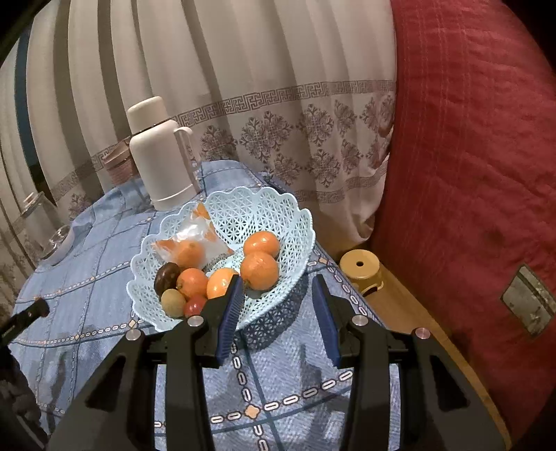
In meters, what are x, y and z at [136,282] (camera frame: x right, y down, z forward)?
(-0.157, 0.062, 0.197)

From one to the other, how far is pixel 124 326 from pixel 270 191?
26.7cm

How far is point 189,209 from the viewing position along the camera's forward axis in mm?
294

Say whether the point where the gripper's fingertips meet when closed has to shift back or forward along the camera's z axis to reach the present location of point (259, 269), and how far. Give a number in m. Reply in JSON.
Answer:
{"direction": "forward", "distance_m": 0.075}

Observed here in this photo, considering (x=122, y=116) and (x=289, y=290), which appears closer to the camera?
(x=289, y=290)

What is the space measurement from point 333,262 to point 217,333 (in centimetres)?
20.6

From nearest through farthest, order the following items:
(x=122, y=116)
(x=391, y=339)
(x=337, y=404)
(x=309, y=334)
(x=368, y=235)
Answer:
1. (x=391, y=339)
2. (x=337, y=404)
3. (x=309, y=334)
4. (x=122, y=116)
5. (x=368, y=235)

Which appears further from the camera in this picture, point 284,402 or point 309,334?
point 309,334

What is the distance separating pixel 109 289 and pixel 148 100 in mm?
360

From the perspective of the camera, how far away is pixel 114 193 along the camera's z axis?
0.498 meters

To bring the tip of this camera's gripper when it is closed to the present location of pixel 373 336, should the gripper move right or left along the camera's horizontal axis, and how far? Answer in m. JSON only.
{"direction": "right", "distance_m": 0.035}

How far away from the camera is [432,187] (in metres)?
0.665

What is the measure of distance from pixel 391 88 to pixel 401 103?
0.255 feet

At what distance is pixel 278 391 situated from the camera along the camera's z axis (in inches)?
5.22

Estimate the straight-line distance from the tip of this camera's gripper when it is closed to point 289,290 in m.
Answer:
0.028

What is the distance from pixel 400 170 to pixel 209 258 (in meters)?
0.901

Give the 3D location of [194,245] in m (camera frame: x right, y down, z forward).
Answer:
(-0.096, 0.021, 0.237)

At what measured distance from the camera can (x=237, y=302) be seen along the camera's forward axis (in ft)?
0.336

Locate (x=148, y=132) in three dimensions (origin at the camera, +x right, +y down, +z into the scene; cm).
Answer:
(-25.4, -19.0, 34.0)

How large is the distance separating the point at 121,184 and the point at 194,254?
13.19 inches

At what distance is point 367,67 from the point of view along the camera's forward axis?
0.597 metres

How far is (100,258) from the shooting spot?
321 millimetres

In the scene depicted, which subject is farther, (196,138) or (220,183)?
(196,138)

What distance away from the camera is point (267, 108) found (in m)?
0.630

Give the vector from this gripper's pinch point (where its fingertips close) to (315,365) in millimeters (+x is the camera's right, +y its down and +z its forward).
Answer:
(32, 79, 19)

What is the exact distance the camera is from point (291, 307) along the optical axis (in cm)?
20.2

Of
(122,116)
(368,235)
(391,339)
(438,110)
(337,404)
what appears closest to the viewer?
(391,339)
